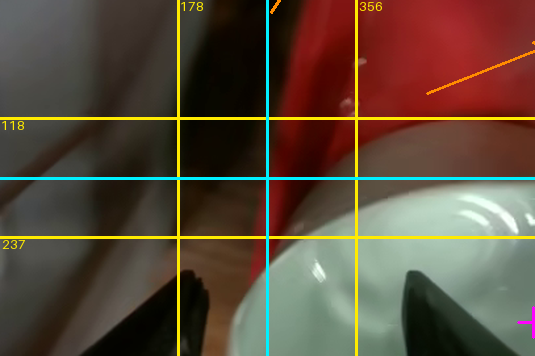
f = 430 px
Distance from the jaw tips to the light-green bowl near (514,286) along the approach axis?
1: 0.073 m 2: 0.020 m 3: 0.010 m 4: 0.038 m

4

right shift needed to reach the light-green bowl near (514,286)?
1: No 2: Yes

2

